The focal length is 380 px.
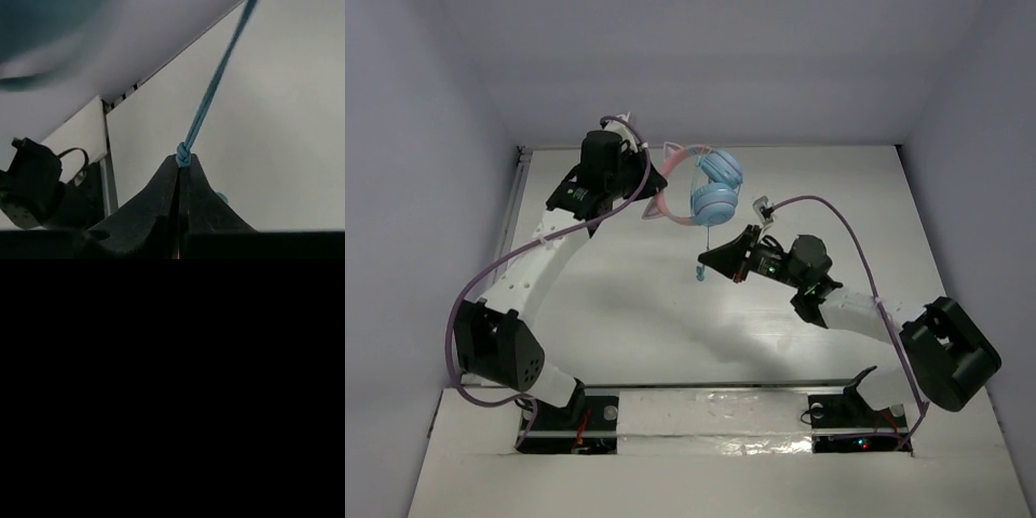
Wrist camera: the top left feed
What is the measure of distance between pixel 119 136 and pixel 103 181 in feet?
0.27

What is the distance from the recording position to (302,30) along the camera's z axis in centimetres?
48.4

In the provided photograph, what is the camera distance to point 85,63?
0.72 metres

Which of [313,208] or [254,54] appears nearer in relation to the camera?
[313,208]

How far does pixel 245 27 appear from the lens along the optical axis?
57.2cm

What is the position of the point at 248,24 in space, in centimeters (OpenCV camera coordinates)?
(11.8, -16.2, 57.4)

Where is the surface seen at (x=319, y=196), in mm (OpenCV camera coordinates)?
(132, 61, 335)

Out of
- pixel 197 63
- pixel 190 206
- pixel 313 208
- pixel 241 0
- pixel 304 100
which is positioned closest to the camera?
pixel 190 206

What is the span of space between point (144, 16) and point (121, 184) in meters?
0.31

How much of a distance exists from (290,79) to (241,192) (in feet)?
0.50

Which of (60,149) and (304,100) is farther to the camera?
(60,149)

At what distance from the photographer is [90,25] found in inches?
26.53

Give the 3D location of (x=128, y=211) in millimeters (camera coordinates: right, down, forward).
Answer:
(-10, 19, 92)

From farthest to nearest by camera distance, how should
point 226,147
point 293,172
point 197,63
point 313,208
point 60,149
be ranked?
point 60,149 > point 197,63 > point 226,147 > point 293,172 > point 313,208

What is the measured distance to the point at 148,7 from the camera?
26.36 inches

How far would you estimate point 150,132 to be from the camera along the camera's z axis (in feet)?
1.87

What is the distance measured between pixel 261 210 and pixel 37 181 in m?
0.26

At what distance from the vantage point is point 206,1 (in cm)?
67.7

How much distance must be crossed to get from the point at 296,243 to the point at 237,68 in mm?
508

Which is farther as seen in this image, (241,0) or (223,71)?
(241,0)

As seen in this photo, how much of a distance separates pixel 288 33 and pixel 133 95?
294mm

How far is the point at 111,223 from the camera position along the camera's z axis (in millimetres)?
85

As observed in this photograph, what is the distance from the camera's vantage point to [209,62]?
57.9cm
